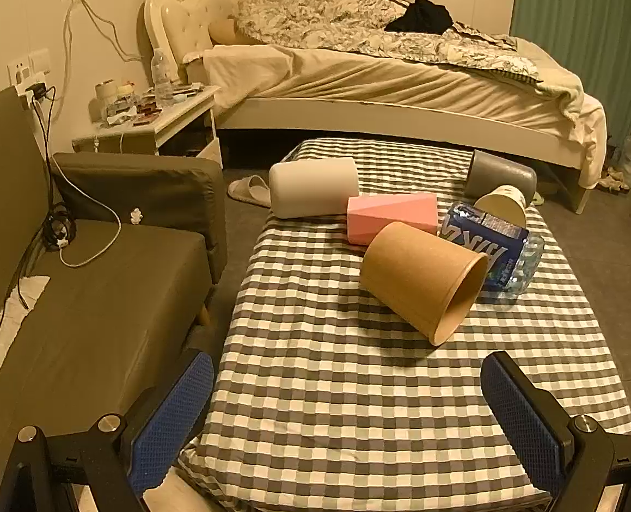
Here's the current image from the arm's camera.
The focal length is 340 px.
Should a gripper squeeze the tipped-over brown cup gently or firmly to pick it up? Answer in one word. Gently
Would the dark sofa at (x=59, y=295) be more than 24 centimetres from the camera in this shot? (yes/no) yes
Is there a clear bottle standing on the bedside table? Yes, a clear bottle is standing on the bedside table.
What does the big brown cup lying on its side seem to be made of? It seems to be made of paper or cardboard.
